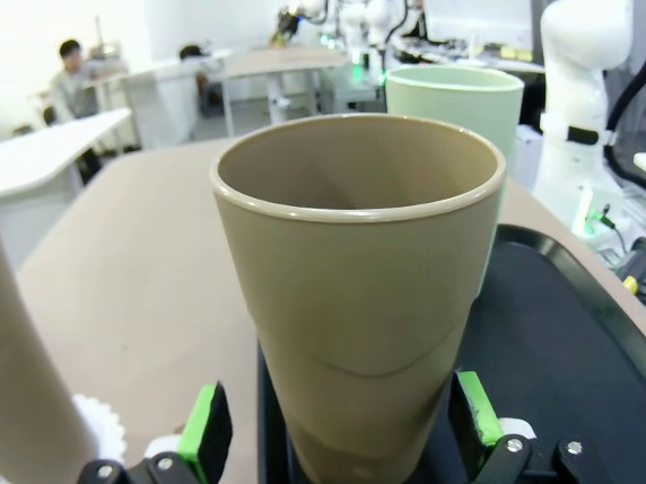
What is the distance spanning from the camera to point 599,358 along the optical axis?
22.9 centimetres

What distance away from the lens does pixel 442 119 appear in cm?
20.7

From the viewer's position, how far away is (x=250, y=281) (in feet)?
0.345

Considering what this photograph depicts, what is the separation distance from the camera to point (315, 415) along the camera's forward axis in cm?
13.0

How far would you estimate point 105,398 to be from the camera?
9.09 inches

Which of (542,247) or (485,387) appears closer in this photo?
(485,387)

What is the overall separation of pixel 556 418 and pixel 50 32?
4.710 metres

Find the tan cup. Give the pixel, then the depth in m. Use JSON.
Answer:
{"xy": [358, 302], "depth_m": 0.092}

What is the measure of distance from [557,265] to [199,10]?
4748 mm

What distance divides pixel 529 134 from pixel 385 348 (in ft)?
7.299

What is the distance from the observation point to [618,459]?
0.164 meters

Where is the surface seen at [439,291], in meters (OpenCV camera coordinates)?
(0.028, 0.012, 0.095)

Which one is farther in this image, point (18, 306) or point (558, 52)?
point (558, 52)

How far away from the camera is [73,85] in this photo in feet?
8.138

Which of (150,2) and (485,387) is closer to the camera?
(485,387)

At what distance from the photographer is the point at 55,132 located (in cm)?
104.3

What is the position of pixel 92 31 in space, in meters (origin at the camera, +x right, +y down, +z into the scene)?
(-2.019, -1.890, 2.907)

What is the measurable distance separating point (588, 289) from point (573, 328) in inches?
1.82
